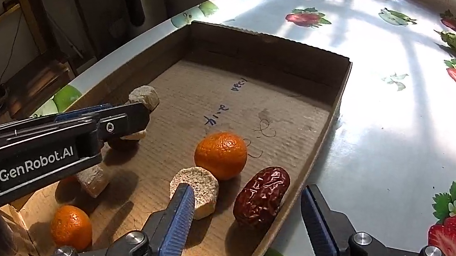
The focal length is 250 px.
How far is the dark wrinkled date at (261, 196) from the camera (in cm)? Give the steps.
Actual size ≈ 2.3 cm
Opposite edges: (243, 188), (279, 204)
Apparent size = √((279 − 243)² + (204 − 188)²) = 39 px
Distance = focal length × actual size ÷ apparent size = 250 × 2.3 ÷ 39 = 14.7 cm
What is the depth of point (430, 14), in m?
0.41
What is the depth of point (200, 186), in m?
0.15
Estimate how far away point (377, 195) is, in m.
0.16
